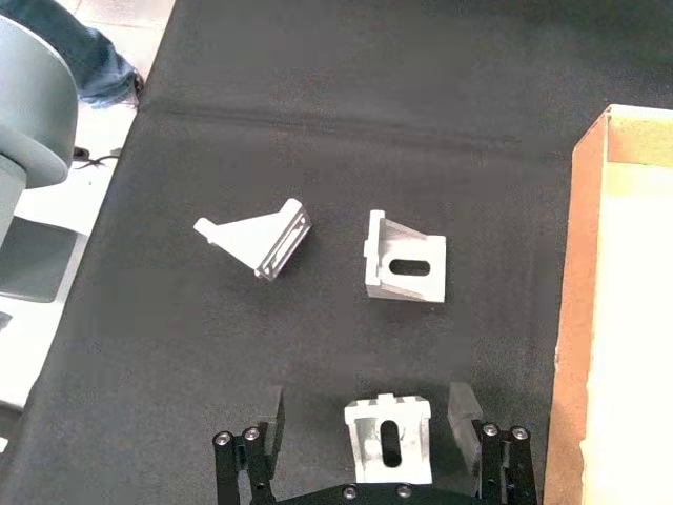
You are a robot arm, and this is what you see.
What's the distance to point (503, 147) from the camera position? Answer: 23.6cm.
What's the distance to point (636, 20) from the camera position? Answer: 24.8cm.
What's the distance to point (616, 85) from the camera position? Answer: 23.9cm.
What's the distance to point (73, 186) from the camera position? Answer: 77.0cm.
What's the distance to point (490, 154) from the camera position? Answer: 23.6cm.
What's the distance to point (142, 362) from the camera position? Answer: 22.5cm.
